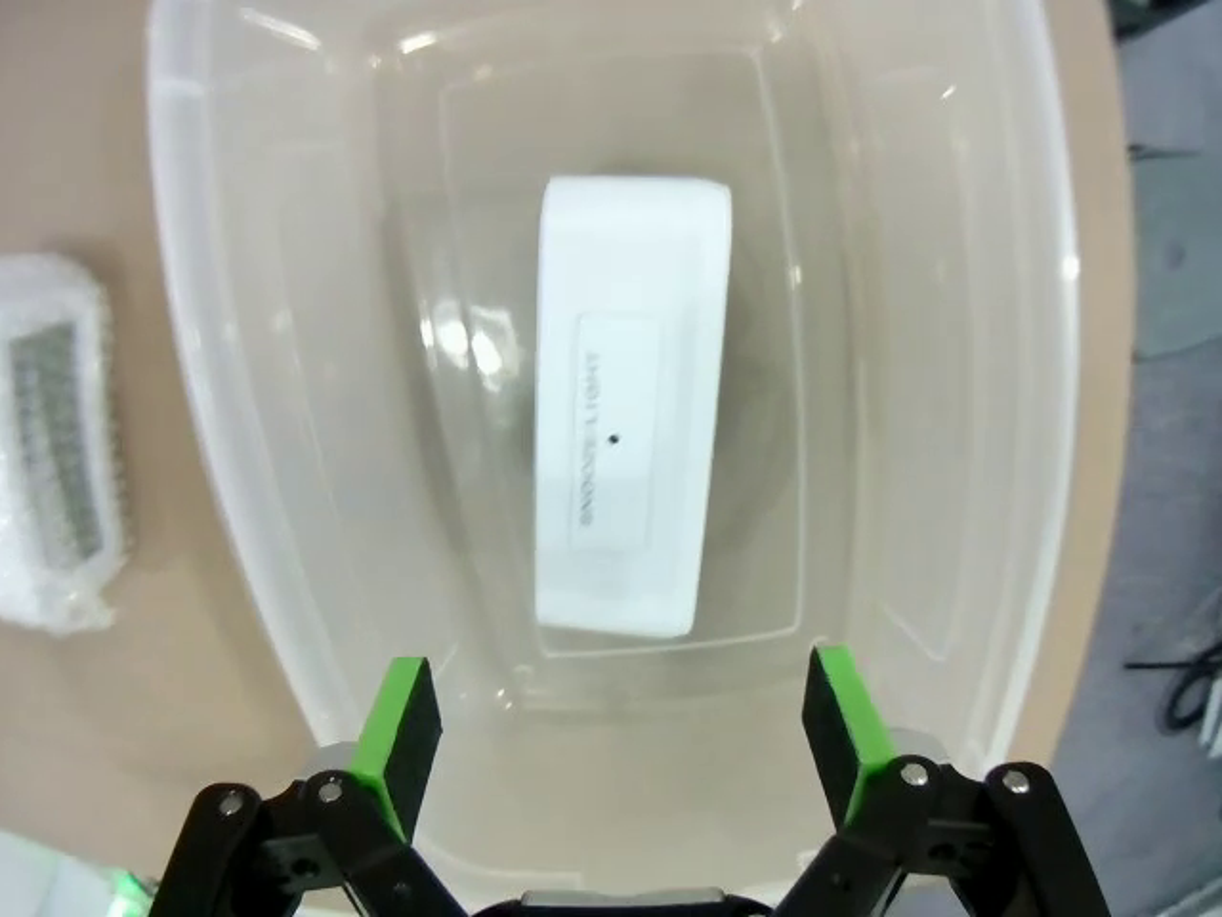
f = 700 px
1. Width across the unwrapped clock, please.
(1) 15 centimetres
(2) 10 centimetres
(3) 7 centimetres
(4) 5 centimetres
4
